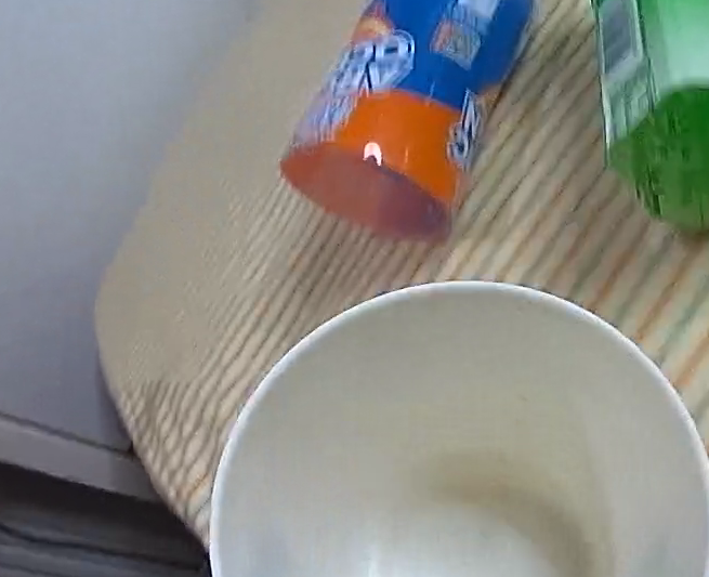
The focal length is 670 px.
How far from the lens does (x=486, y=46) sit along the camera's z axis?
223mm

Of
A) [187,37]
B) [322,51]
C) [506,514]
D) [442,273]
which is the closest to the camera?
[506,514]

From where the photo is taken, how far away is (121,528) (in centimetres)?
60.1

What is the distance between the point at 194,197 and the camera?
41.3 centimetres

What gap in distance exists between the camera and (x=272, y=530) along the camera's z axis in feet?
0.31

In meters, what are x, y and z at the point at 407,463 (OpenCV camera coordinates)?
(0.008, 0.029, 0.107)

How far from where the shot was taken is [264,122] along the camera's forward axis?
0.39 metres

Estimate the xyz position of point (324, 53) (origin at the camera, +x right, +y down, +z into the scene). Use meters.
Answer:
(-0.021, -0.137, 0.374)

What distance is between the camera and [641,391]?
0.09 m

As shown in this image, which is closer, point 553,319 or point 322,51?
point 553,319

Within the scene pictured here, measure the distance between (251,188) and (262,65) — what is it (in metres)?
0.12

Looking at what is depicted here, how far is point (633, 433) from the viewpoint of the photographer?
89mm

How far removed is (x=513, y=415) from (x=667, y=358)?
81 millimetres

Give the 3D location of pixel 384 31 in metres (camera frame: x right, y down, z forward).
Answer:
(0.008, -0.088, 0.216)

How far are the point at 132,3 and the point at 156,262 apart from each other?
0.776ft

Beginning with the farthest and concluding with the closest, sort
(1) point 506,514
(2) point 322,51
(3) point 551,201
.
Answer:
(2) point 322,51 → (3) point 551,201 → (1) point 506,514

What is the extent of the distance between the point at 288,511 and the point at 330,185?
15.0cm

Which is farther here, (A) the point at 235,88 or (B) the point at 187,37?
(B) the point at 187,37

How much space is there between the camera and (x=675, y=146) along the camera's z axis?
0.14 meters

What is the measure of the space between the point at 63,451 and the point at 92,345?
0.328ft

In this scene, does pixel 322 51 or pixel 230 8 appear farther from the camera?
pixel 230 8

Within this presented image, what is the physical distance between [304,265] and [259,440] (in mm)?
203

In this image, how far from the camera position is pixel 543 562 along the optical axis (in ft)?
0.33
